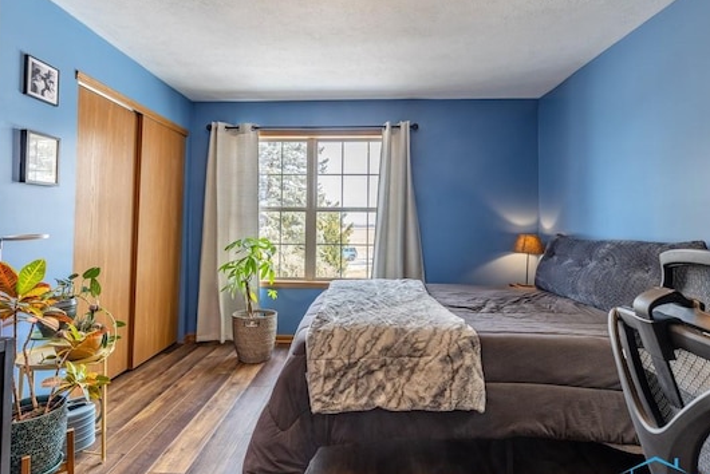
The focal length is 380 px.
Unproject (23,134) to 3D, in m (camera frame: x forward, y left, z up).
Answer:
(1.89, 1.72, 0.53)

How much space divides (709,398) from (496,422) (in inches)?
48.2

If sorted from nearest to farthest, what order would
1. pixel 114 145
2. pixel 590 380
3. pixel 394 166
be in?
pixel 590 380 < pixel 114 145 < pixel 394 166

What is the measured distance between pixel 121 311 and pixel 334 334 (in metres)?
2.08

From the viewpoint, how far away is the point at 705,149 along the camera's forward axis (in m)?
1.96

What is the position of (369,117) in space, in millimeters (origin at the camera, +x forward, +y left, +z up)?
(3760, -135, 1200)

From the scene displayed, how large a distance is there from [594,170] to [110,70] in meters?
3.63

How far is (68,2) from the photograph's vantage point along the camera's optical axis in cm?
208

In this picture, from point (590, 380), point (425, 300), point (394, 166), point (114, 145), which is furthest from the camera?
point (394, 166)

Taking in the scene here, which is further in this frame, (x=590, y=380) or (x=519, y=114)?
(x=519, y=114)

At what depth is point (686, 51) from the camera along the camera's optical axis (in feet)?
6.77

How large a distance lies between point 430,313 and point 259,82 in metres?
2.55

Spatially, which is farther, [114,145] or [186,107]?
[186,107]

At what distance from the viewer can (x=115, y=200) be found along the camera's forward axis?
273 cm

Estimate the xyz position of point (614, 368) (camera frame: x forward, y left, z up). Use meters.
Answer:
(1.61, -1.08, -0.55)

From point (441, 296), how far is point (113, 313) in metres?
2.39

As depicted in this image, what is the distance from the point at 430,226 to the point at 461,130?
100 centimetres

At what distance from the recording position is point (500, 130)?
3.75 m

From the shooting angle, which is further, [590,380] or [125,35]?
[125,35]

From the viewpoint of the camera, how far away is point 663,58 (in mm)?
2221

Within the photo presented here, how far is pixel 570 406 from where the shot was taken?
5.27ft

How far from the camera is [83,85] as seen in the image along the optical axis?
2357mm

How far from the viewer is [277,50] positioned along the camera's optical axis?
2.68 metres
